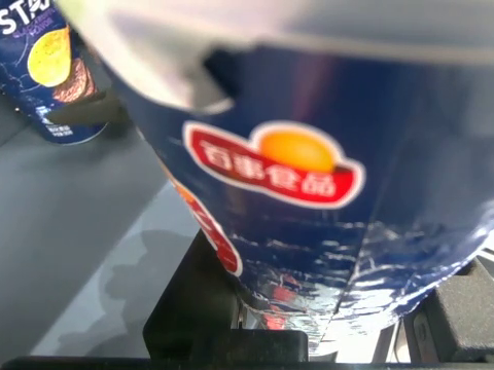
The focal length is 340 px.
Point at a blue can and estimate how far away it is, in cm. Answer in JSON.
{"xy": [16, 31], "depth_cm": 23.2}
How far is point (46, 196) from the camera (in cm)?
25.5
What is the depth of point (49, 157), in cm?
26.9
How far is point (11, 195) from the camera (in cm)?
25.1
